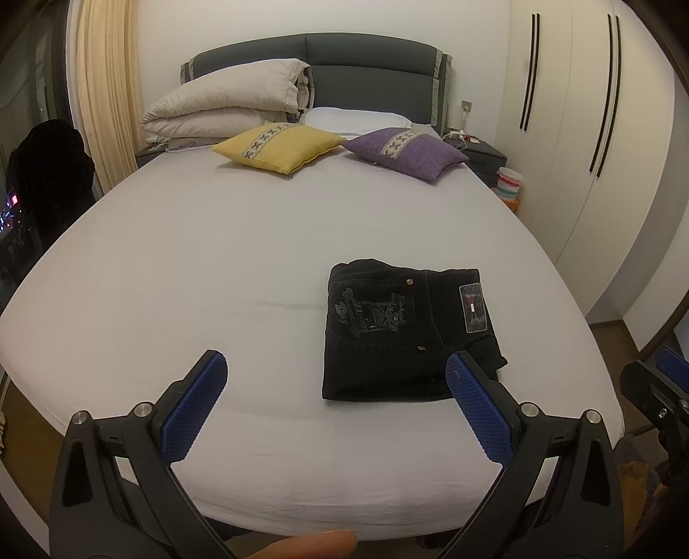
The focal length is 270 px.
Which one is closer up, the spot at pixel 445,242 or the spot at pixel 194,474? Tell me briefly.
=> The spot at pixel 194,474 is in front.
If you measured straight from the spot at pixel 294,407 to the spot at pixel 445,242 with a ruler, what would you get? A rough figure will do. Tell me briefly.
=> 48 cm or so.
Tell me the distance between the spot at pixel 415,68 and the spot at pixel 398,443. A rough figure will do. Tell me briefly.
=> Estimated: 207 cm.
